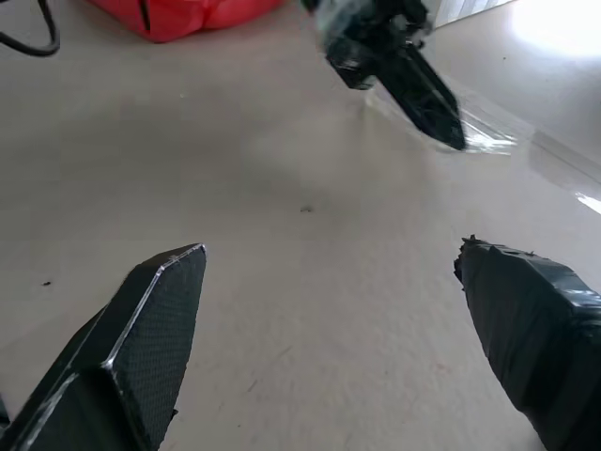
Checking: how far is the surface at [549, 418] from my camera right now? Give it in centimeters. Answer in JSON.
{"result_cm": 7}
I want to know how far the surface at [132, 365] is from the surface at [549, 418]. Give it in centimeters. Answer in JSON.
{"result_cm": 7}
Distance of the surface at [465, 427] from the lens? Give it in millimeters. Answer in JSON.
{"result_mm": 161}
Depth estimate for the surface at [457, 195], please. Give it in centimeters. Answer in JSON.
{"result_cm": 26}
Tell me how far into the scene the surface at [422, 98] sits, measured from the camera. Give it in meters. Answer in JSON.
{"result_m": 0.24}
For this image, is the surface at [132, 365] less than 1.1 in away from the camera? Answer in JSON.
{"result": false}
